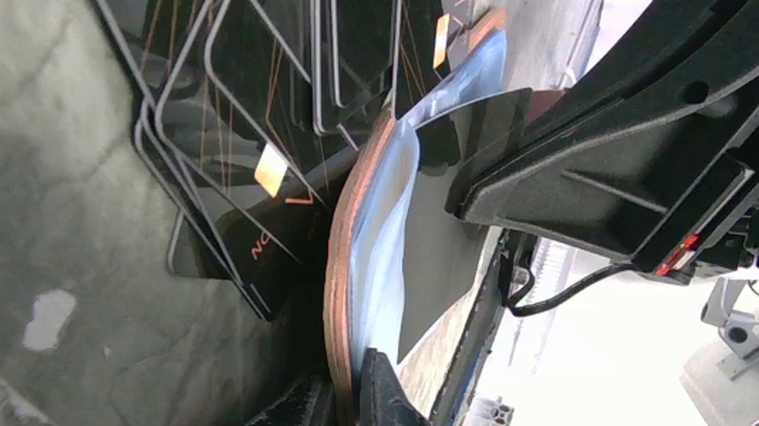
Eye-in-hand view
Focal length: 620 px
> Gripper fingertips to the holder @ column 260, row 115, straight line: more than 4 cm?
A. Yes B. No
A.
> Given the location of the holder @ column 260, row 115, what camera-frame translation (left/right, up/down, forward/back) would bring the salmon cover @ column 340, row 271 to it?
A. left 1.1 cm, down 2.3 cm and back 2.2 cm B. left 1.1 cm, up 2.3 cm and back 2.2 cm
B.
